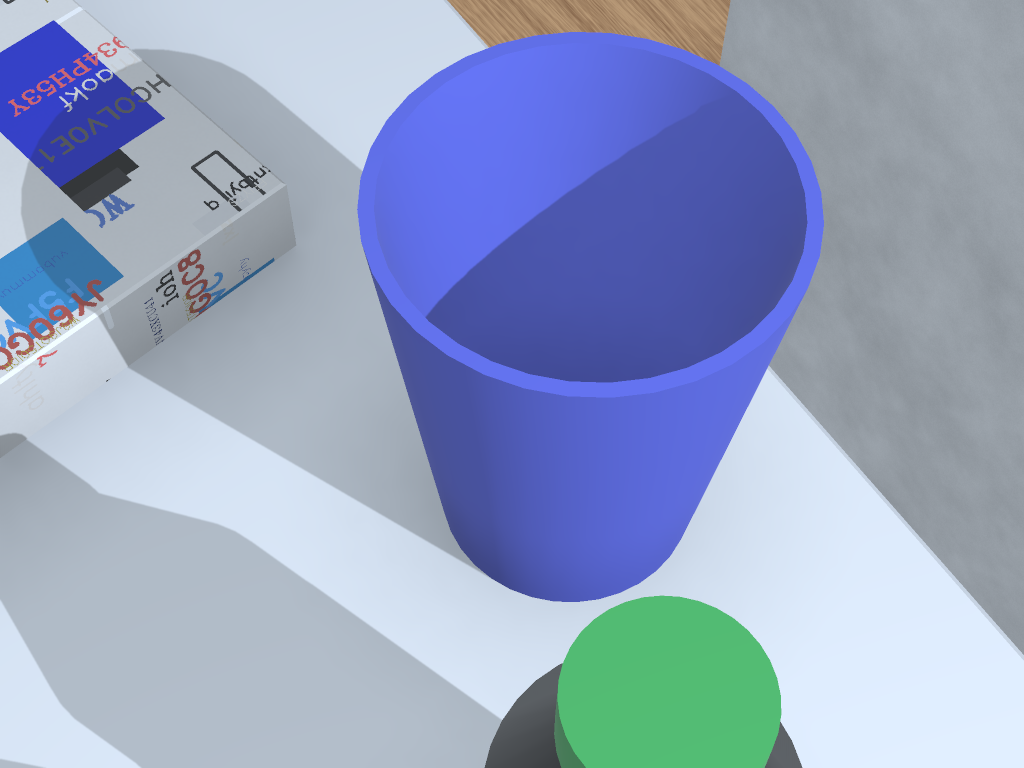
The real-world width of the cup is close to 0.080 meters.
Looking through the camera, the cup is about 0.369 meters away.
